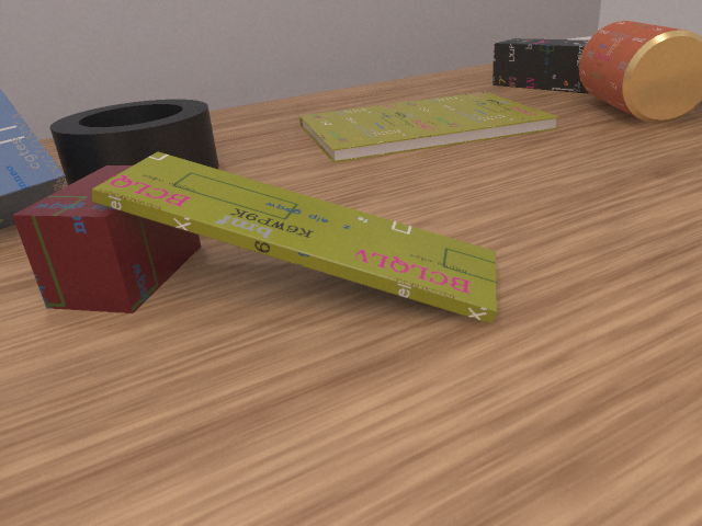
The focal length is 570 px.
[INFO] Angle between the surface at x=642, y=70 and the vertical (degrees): 0°
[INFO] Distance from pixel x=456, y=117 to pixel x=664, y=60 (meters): 0.169 metres
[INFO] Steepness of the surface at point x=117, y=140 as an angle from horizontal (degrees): 90°
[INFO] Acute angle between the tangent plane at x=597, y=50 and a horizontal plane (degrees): 65°
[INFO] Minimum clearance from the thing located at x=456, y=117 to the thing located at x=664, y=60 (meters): 0.052 metres
